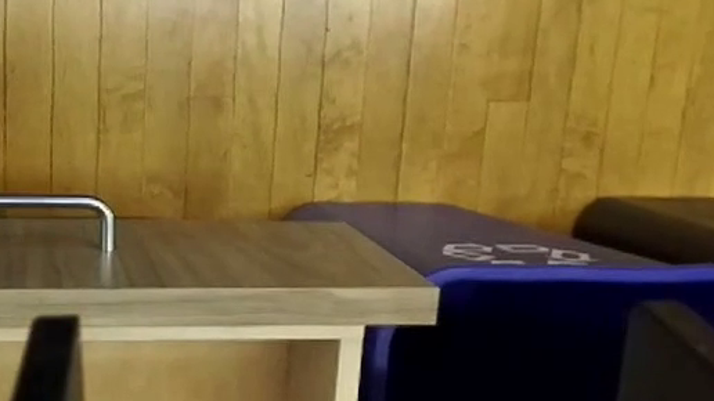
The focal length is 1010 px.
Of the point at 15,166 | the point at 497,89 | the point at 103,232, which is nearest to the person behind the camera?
the point at 103,232

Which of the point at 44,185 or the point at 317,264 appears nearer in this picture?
the point at 317,264

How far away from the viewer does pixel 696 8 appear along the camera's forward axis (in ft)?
4.73

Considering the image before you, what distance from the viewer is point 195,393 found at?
61.5 cm

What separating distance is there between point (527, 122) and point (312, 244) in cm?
84.4

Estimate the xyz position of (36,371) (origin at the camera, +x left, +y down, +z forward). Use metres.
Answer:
(0.043, 0.023, 0.131)

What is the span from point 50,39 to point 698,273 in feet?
2.40

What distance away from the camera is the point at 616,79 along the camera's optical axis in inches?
56.17

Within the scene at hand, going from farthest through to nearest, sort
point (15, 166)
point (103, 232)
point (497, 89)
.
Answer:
point (497, 89), point (15, 166), point (103, 232)

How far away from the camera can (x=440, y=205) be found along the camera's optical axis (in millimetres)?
1326

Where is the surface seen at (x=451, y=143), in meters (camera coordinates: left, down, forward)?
(-0.117, -0.073, 1.368)

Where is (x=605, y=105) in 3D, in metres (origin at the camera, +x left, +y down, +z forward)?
(-0.316, -0.123, 1.429)

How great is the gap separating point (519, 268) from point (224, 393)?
1.220ft

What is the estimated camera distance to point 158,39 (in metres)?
1.21

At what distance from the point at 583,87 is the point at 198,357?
3.023 feet

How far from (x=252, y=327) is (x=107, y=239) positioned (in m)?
0.10

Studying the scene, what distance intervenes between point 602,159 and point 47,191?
738 mm

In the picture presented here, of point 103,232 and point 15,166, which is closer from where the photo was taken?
point 103,232

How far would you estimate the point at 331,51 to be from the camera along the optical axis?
1.29 meters

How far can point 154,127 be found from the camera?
1.23 meters

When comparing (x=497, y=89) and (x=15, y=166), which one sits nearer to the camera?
(x=15, y=166)

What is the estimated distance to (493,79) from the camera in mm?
1368

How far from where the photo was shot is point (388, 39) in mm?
1308
